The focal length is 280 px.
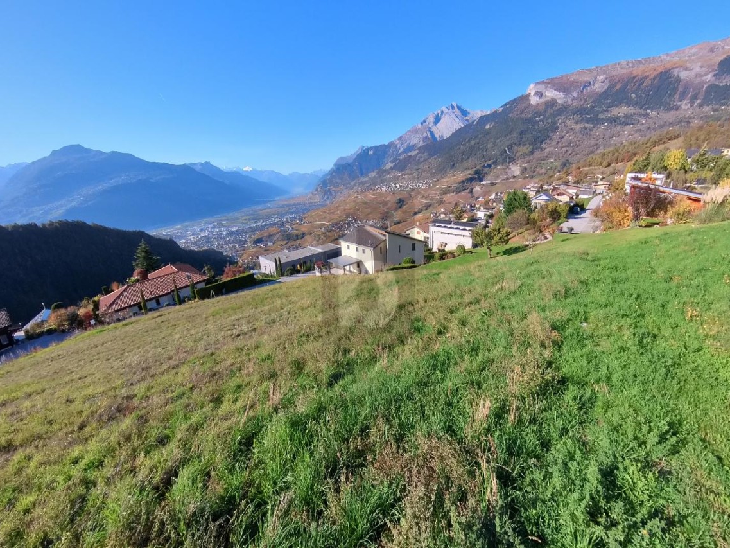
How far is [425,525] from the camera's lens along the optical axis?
8.31 ft

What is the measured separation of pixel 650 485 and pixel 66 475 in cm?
697

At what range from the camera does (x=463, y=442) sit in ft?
11.8

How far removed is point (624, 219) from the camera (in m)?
27.6

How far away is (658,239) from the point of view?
1327 cm

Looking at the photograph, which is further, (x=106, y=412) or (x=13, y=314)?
(x=13, y=314)

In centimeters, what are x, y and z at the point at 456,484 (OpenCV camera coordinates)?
(99, 227, 304)

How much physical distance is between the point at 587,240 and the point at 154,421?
26622 mm

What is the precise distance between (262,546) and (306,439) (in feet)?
4.35

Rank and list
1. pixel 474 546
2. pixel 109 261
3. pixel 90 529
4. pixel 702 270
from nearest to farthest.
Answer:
pixel 474 546, pixel 90 529, pixel 702 270, pixel 109 261

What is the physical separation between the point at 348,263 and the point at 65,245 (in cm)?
7159

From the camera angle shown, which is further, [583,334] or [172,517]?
[583,334]

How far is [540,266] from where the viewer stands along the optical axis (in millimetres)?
12010

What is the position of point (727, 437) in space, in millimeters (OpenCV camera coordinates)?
(4435, 2005, 3403)

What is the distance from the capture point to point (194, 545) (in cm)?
260

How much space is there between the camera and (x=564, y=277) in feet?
31.9

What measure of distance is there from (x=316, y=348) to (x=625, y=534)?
18.6 ft

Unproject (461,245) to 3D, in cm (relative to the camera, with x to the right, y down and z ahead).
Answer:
(1479, -423, 4320)

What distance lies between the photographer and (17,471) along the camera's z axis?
13.2 ft

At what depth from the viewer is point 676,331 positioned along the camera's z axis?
18.8ft

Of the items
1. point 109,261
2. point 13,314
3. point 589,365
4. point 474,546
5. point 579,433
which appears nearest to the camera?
point 474,546

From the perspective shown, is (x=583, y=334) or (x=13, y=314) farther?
(x=13, y=314)

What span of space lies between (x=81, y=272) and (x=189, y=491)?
84.4m
